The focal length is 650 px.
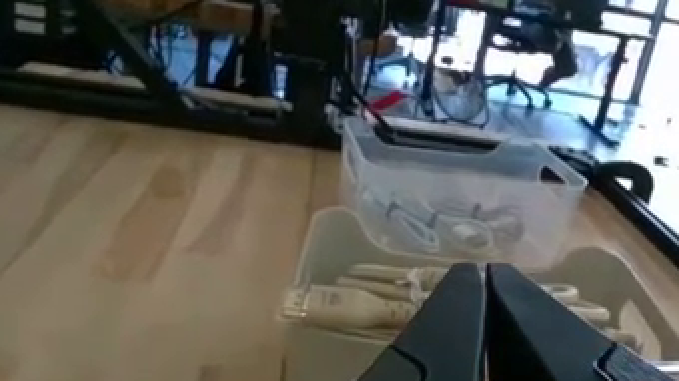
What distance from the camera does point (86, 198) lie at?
55.1 centimetres

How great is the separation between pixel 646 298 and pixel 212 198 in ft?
1.215

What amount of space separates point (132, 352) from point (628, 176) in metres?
0.610

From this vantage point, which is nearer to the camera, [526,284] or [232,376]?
[526,284]

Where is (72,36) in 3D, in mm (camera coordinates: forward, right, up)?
(1786, -673, 395)

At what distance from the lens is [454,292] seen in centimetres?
9.2

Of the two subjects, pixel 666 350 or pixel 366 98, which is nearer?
pixel 666 350

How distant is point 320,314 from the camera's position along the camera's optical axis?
0.887ft

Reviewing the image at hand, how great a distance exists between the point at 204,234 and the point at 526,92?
13.820ft

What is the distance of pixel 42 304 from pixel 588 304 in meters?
0.320

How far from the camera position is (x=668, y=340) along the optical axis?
0.318 m

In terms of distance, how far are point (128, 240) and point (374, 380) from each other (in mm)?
455

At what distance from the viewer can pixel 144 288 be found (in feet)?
1.440

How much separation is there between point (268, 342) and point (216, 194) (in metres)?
0.224

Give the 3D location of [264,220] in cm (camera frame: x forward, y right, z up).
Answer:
(56.1, -6.0, -2.5)

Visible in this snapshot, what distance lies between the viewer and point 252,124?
74.9 cm

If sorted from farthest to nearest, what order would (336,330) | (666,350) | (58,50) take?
1. (58,50)
2. (666,350)
3. (336,330)

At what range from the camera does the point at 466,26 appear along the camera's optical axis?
4159 millimetres

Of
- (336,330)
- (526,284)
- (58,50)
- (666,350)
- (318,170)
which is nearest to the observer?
(526,284)

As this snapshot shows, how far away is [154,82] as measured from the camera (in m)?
0.731

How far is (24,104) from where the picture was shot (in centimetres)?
73.6

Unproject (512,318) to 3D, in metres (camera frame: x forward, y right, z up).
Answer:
(0.084, 0.023, -0.017)
